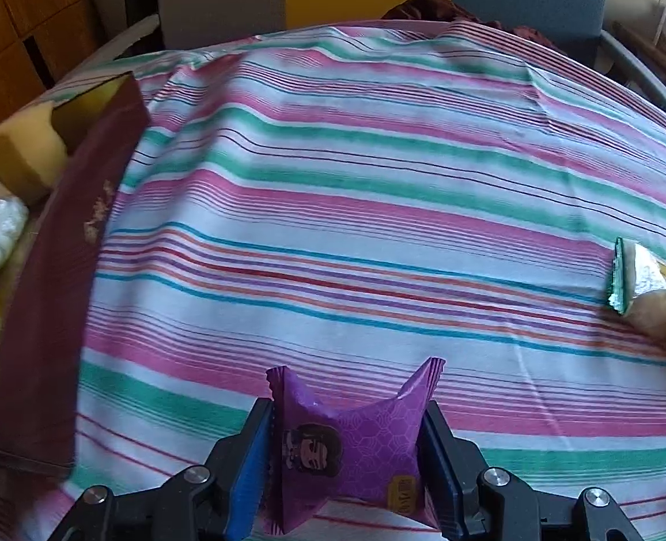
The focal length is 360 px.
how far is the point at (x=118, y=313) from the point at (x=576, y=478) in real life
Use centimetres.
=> Close to 21.3 cm.
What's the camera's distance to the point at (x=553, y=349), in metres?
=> About 0.130 m.
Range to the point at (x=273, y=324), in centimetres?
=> 14.2 cm from the camera.
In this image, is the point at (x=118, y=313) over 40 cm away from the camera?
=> No
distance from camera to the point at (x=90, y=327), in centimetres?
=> Depth: 14.3 cm.
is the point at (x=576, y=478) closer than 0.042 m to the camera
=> No
